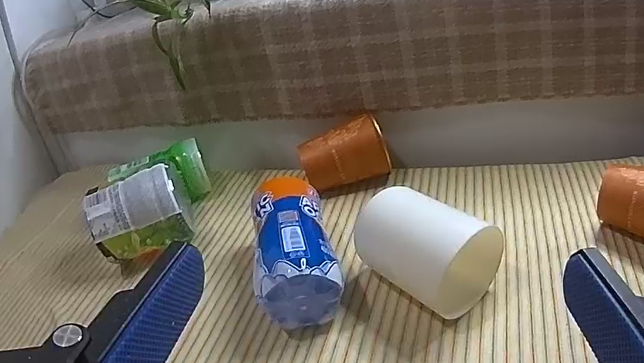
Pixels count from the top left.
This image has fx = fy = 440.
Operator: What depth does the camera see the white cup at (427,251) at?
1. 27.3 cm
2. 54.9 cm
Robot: 1
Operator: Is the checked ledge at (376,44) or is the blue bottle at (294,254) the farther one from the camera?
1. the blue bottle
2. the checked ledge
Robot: 2
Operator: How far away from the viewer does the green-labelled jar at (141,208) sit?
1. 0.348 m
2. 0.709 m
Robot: 1
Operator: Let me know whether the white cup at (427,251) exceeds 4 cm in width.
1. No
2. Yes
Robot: 2
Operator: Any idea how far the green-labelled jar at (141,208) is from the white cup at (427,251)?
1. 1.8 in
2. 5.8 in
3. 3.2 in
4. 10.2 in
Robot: 4
